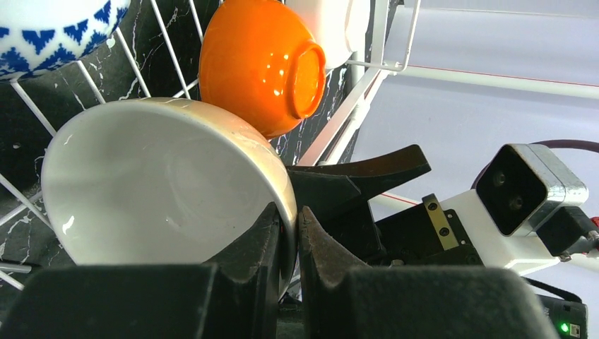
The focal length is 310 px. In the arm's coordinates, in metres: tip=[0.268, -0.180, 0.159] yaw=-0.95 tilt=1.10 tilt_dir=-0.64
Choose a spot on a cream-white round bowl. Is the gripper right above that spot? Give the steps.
Cream-white round bowl: at (165, 176)
Where the gripper would land: (240, 191)
Gap right in the image ≈ -0.015 m
Gap up in the image ≈ 0.007 m
Image right, in the arm's axes = (cos(yaw), sin(yaw)) = (cos(-0.95), sin(-0.95)) = (0.582, -0.813)
Image up, in the arm's axes = (-sin(yaw), cos(yaw)) = (0.813, 0.582)
Move = gap right × image right + gap up × image up = -0.015 × (0.582, -0.813) + 0.007 × (0.813, 0.582) = (-0.003, 0.016) m
New position = tip + move = (0.268, -0.180) + (-0.003, 0.016) = (0.265, -0.164) m
Length of the move = √((-0.003)² + 0.016²) = 0.016 m
Lined up (within 0.02 m)? 0.016 < 0.02, so yes
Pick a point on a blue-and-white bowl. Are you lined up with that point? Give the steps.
Blue-and-white bowl: at (53, 30)
Where the gripper would land: (240, 191)
Gap right in the image ≈ -0.045 m
Gap up in the image ≈ 0.084 m
Image right, in the arm's axes = (cos(yaw), sin(yaw)) = (cos(-0.95), sin(-0.95)) = (0.582, -0.813)
Image up, in the arm's axes = (-sin(yaw), cos(yaw)) = (0.813, 0.582)
Move = gap right × image right + gap up × image up = -0.045 × (0.582, -0.813) + 0.084 × (0.813, 0.582) = (0.042, 0.085) m
New position = tip + move = (0.268, -0.180) + (0.042, 0.085) = (0.310, -0.095) m
Length of the move = √(0.042² + 0.085²) = 0.095 m
Lined up (within 0.02 m)? 0.095 ≥ 0.02, so no
